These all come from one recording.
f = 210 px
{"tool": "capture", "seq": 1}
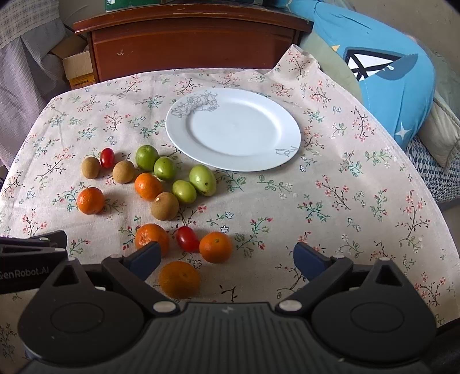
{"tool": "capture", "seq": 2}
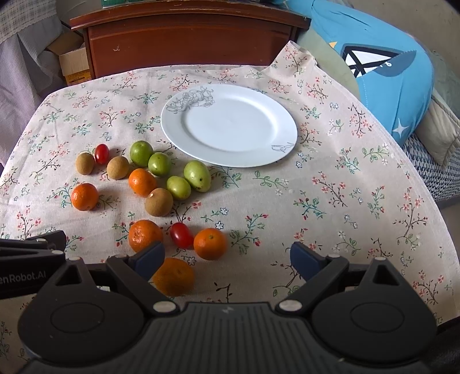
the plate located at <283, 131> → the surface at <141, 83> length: 28.7 cm
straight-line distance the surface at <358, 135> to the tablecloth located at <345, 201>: 10.7 cm
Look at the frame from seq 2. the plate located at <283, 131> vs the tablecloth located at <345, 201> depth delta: 5.1 cm
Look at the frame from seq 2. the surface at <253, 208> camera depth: 23.7 cm
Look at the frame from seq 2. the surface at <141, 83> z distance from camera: 35.9 cm
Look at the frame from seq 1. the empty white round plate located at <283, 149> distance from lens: 28.9 cm
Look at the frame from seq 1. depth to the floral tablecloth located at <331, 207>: 25.3 cm
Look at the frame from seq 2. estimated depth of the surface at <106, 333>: 4.0 cm
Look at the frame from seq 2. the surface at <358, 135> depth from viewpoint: 27.1 cm
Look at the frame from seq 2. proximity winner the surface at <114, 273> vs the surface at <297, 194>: the surface at <114, 273>
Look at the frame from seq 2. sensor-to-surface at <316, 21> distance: 30.2 cm
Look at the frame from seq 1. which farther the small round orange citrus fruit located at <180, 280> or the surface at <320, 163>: the surface at <320, 163>
